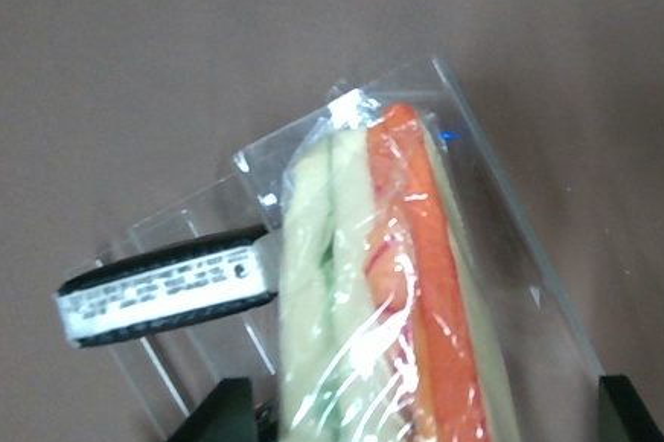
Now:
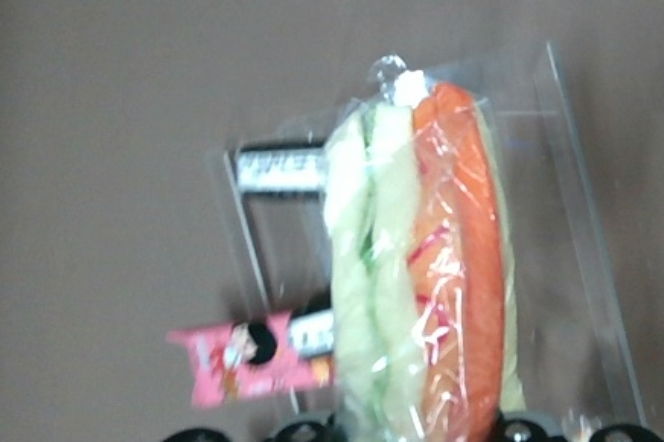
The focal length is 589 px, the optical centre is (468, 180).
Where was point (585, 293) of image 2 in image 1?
[563, 321]
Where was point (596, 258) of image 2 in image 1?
[565, 278]
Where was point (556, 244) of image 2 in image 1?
[516, 274]
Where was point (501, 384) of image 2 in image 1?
moved
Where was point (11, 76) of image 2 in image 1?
out of view
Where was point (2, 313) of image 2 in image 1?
out of view
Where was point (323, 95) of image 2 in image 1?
[200, 164]
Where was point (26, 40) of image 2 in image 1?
out of view
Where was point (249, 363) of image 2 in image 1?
out of view
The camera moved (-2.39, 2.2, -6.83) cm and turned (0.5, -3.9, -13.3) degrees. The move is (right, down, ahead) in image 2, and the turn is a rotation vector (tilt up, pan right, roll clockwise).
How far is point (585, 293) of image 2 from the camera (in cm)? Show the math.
Same point in image 1: (563, 321)
Lens distortion: small
Corrected for the turn = (563, 321) rotated by (-0.5, 3.9, 13.3) degrees = (568, 351)
Disparity in y = 351 − 293 = 58 px
Pixels from centre = 351 − 180 = 171 px
Depth = (focal length × move down − pixels from centre × move ahead) ÷ disparity = (589 × 2.2 − 171 × (-6.83)) ÷ 58 = (1295.8 − (-1167.93)) ÷ 58 = 2463.73 ÷ 58 = 42.5 cm
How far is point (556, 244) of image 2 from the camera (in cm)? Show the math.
Same point in image 1: (516, 274)
Lens distortion: small
Corrected for the turn = (516, 274) rotated by (-0.5, 3.9, 13.3) degrees = (533, 293)
Disparity in y = 293 − 244 = 49 px
Pixels from centre = 293 − 180 = 113 px
Depth = (focal length × move down − pixels from centre × move ahead) ÷ disparity = (589 × 2.2 − 113 × (-6.83)) ÷ 49 = (1295.8 − (-771.79)) ÷ 49 = 2067.59 ÷ 49 = 42.2 cm
